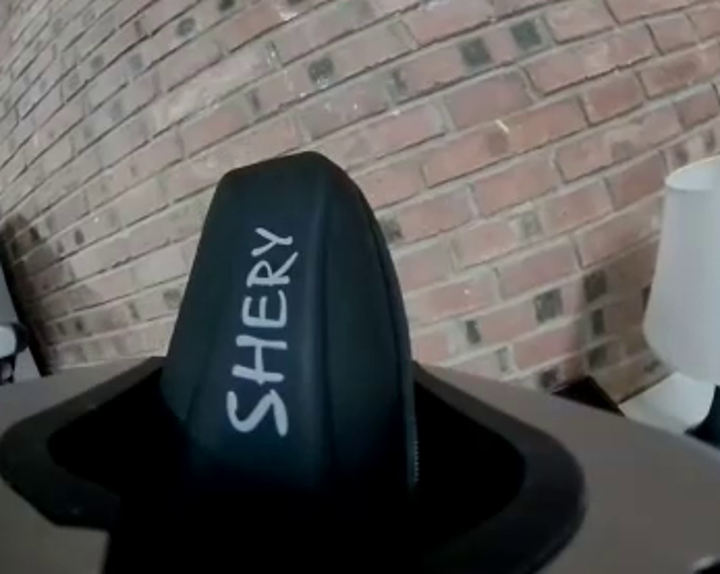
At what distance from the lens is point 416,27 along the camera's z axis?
331 mm

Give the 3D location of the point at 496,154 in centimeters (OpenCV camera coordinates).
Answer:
(18.5, -16.3, 38.2)

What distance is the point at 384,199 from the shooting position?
407 millimetres

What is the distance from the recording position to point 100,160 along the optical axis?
1.337 feet

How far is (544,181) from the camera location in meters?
0.39

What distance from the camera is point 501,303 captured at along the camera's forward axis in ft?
1.46

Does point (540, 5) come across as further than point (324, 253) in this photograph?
Yes

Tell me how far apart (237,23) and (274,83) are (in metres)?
0.12

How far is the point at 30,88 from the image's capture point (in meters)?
0.36

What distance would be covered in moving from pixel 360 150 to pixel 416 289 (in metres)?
0.20

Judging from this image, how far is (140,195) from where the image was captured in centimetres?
42.5

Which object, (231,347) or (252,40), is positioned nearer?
(231,347)

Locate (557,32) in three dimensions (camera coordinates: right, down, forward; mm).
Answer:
(295, -322, 322)

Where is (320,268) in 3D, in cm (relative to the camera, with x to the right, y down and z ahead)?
(-1.1, -0.5, 8.7)

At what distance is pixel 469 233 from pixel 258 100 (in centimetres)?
34.6

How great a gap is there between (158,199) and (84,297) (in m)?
0.31

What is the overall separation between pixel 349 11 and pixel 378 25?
0.05 meters

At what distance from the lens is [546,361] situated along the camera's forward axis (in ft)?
1.54

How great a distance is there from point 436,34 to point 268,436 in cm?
46.4

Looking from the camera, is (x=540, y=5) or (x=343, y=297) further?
(x=540, y=5)

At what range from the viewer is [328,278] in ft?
0.29
